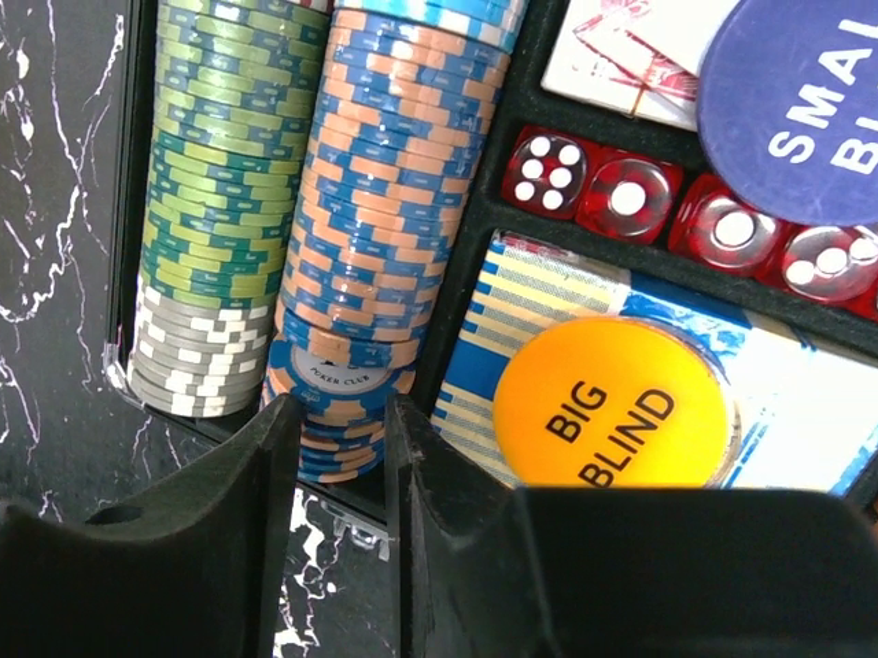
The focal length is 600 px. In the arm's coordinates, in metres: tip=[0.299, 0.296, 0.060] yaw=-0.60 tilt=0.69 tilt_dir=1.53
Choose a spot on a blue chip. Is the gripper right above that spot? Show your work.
Blue chip: at (823, 122)
Spot straight below the gripper: (338, 405)
Error right in the picture ≈ 0.091 m
Error up in the picture ≈ 0.066 m
Picture right, in the arm's axes = (cos(yaw), sin(yaw)) = (cos(-0.60), sin(-0.60)) = (0.825, -0.565)
Picture up, in the arm's axes = (-sin(yaw), cos(yaw)) = (0.565, 0.825)
Move = error right · picture right + error up · picture up = 0.091 · (0.825, -0.565) + 0.066 · (0.565, 0.825) = (0.112, 0.003) m
New position = tip + move = (0.299, 0.296) + (0.112, 0.003) = (0.411, 0.299) m
Length of the move = √(0.112² + 0.003²) = 0.112 m
Lined up (within 0.02 m)? 0.112 ≥ 0.02, so no
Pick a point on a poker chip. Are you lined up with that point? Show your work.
Poker chip: at (238, 47)
Spot straight below the gripper: (338, 405)
Error right in the picture ≈ -0.020 m
Error up in the picture ≈ 0.083 m
Picture right, in the arm's axes = (cos(yaw), sin(yaw)) = (cos(-0.60), sin(-0.60)) = (0.825, -0.565)
Picture up, in the arm's axes = (-sin(yaw), cos(yaw)) = (0.565, 0.825)
Move = error right · picture right + error up · picture up = -0.020 · (0.825, -0.565) + 0.083 · (0.565, 0.825) = (0.030, 0.080) m
New position = tip + move = (0.299, 0.296) + (0.030, 0.080) = (0.329, 0.376) m
Length of the move = √(0.030² + 0.080²) = 0.085 m
Lined up (within 0.02 m)? 0.085 ≥ 0.02, so no
